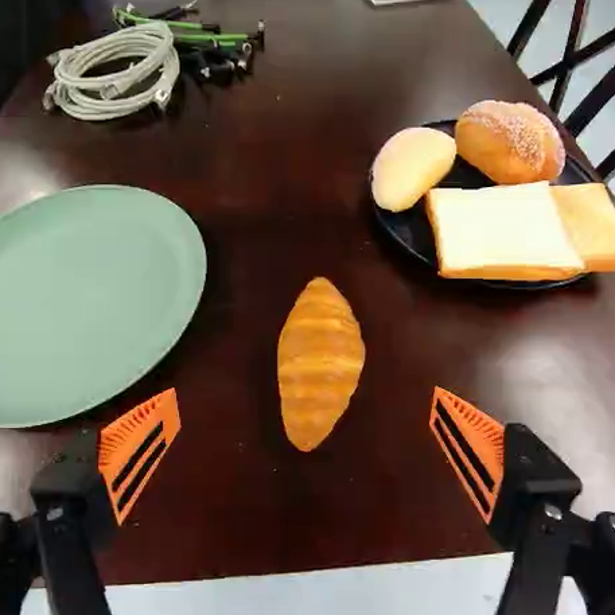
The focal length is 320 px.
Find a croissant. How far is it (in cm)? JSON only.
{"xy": [320, 365], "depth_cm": 22.7}
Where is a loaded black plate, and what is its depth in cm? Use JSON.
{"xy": [403, 228], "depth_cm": 33.1}
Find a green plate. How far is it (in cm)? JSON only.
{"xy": [61, 306], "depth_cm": 29.5}
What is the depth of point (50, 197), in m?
0.35
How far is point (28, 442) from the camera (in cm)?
24.4
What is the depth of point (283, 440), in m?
0.24
